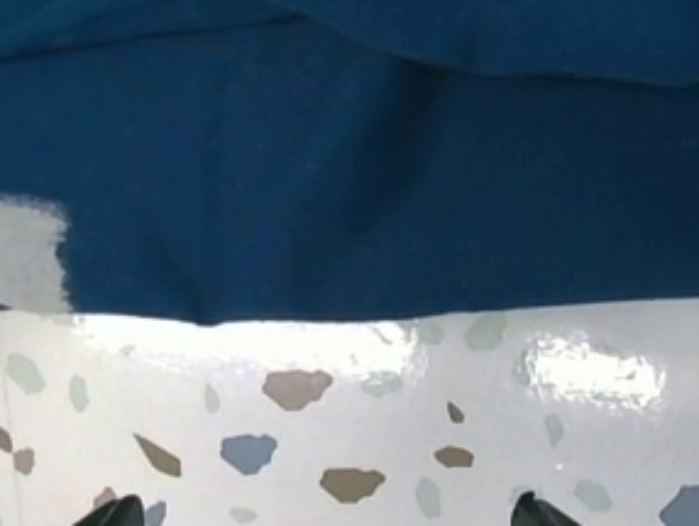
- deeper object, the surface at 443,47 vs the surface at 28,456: The surface at 28,456.
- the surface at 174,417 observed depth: 28.0 cm.
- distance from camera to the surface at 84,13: 24.1 cm.
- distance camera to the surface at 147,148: 25.6 cm.
